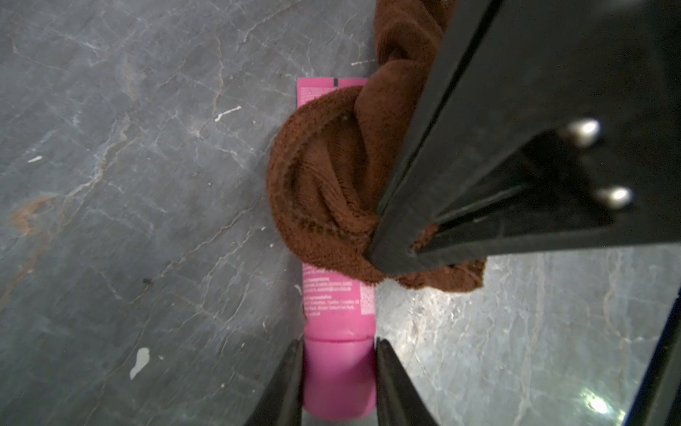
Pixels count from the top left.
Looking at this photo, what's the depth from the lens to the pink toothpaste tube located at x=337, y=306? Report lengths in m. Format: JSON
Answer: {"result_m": 0.087}
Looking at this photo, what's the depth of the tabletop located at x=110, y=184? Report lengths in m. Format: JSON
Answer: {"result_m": 0.116}
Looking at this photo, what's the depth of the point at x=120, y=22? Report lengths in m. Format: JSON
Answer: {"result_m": 0.136}
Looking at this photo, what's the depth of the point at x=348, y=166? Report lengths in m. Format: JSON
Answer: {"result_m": 0.099}
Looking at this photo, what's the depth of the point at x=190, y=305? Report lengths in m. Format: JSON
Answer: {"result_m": 0.109}
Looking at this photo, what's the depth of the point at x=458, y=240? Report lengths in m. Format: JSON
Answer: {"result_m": 0.077}
